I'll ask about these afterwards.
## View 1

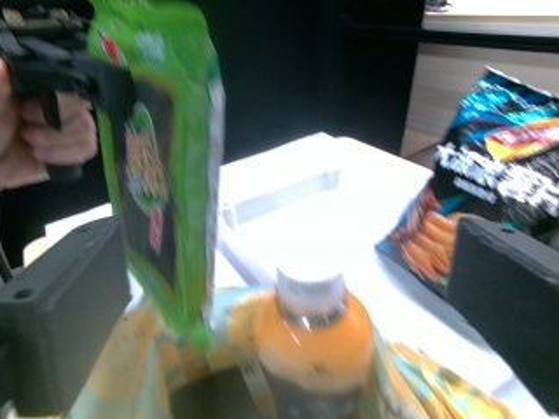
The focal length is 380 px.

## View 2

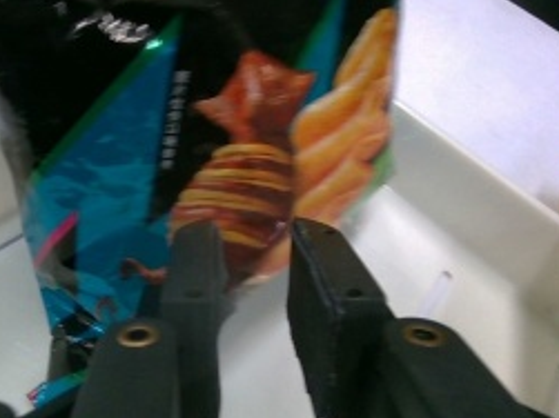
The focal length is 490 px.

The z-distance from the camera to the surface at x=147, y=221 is 11 centimetres.
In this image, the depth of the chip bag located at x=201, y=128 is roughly 10 centimetres.
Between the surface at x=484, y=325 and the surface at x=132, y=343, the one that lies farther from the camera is the surface at x=484, y=325.
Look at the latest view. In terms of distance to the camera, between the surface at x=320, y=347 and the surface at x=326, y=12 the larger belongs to the surface at x=326, y=12.
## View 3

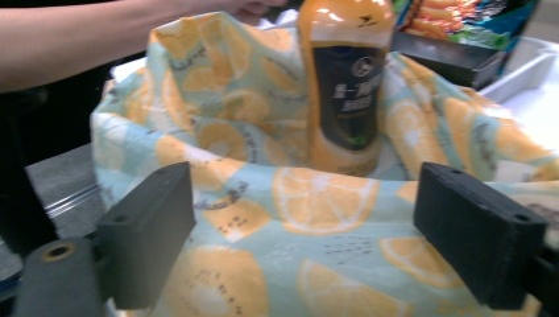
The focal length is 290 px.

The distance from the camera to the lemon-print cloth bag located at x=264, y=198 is 12 centimetres.
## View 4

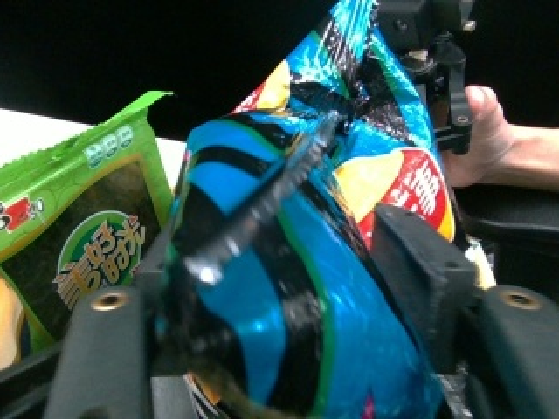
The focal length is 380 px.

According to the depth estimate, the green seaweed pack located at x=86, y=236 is 18 centimetres from the camera.
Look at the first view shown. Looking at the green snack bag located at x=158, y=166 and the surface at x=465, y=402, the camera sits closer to the green snack bag located at x=158, y=166.
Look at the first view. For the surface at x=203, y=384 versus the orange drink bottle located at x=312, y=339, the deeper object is the surface at x=203, y=384.
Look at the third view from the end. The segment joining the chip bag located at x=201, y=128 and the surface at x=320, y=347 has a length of 5 centimetres.
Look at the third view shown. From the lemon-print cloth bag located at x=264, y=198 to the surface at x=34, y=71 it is 33 centimetres.
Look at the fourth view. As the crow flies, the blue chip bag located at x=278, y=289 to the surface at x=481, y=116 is 23 centimetres.
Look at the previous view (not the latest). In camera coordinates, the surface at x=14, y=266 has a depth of 110 centimetres.
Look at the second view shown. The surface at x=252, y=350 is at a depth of 16 centimetres.
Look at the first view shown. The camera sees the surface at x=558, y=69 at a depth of 126 centimetres.
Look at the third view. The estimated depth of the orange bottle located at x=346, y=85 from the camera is 18 centimetres.
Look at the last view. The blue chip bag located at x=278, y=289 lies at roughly 7 centimetres from the camera.
